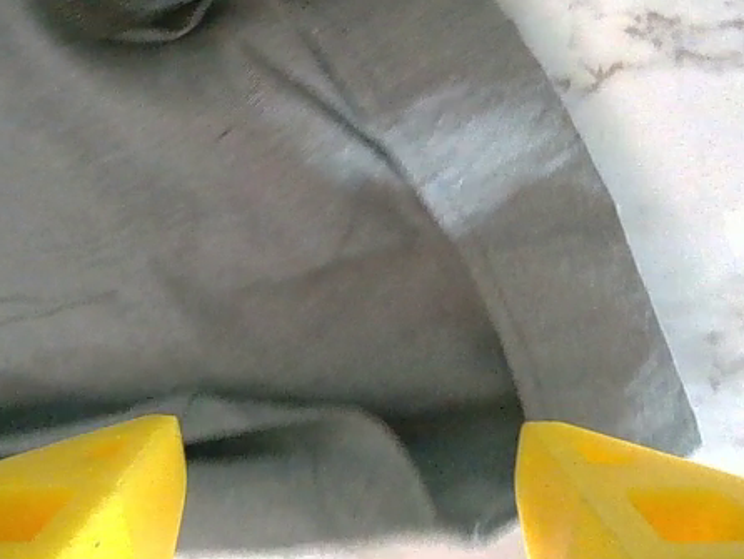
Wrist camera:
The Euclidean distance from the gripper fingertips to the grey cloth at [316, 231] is 9.5 cm.
